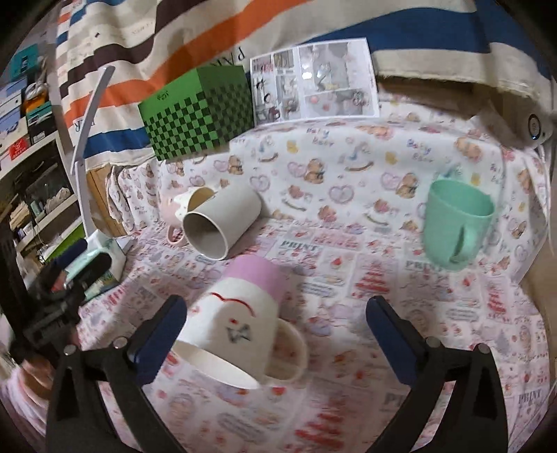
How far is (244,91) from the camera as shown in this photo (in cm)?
32.7

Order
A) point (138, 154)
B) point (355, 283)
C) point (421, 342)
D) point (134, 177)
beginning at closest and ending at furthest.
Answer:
point (421, 342)
point (355, 283)
point (138, 154)
point (134, 177)

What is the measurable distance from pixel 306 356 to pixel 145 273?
293 mm

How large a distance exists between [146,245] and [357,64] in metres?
0.532

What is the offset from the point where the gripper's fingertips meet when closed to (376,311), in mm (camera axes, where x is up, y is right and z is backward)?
(-1, 48, 37)

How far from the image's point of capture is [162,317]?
0.259 ft

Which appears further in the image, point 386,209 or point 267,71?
point 267,71

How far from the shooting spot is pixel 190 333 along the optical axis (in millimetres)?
120

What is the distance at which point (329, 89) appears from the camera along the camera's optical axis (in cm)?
29.1

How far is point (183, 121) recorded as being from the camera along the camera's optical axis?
28.6cm

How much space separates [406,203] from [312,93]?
0.776ft

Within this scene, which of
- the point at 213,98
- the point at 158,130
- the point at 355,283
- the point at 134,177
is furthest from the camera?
the point at 134,177

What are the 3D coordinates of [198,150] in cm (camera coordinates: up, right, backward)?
(13.9, -12.9, -31.6)

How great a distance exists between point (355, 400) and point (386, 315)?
0.349 feet

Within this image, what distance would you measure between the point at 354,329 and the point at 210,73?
1.255 ft

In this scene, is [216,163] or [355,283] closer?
[355,283]

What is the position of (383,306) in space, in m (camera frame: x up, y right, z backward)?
(-0.035, 0.052, -0.090)

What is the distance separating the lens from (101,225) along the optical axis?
1.171 meters

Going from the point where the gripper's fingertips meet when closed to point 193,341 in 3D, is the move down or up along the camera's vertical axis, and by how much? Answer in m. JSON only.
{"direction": "down", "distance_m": 0.030}

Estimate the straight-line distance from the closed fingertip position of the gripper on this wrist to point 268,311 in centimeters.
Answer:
3.6

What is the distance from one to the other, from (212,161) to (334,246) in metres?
0.241

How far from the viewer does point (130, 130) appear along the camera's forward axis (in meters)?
0.396

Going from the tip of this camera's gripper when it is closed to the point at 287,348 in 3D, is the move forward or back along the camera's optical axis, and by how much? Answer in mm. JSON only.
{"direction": "forward", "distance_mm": 50}

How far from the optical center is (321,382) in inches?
5.73

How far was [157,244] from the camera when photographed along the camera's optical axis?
0.385 meters

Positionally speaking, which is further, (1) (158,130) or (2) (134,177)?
(2) (134,177)

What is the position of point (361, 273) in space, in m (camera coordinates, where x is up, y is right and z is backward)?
(-0.046, 0.100, -0.236)
